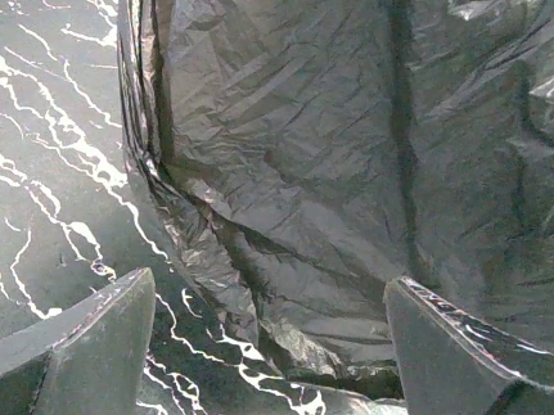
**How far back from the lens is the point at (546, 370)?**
3.1 inches

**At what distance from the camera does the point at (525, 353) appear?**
3.5 inches

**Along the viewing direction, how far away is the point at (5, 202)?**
16.2 inches

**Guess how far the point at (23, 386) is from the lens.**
2.8 inches

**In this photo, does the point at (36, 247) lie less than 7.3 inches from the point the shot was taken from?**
no

